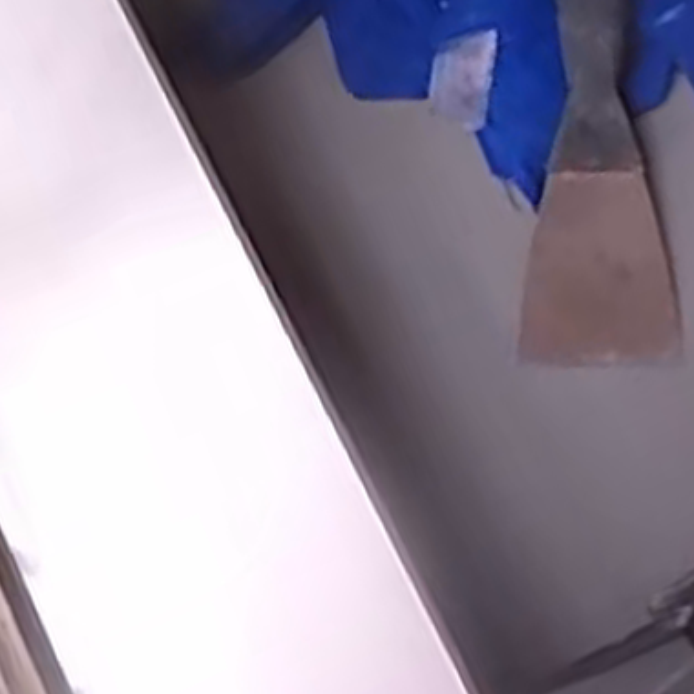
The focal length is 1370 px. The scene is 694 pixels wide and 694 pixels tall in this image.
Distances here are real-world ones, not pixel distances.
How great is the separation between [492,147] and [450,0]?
2.97 inches

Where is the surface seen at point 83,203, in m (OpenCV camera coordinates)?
(-0.110, -0.060, 0.573)

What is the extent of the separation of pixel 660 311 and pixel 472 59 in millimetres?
143

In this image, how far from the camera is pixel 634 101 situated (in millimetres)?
624

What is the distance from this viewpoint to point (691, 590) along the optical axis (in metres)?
0.600

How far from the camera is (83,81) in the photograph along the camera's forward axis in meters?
0.556

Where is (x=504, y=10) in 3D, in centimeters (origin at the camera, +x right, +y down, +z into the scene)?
(7.4, -15.7, 62.3)

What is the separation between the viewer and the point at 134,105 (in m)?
0.568

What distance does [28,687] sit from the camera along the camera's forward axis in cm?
52.2

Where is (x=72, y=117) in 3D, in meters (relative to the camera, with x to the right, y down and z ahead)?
(-0.112, -0.094, 0.560)

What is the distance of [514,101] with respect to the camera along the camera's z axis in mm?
619

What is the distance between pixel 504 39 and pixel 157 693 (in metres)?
0.322

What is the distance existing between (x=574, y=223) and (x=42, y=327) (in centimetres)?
23.7

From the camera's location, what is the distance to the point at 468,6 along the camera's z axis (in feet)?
2.061

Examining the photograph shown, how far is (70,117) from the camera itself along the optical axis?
1.836 ft

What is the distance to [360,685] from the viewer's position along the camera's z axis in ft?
2.012
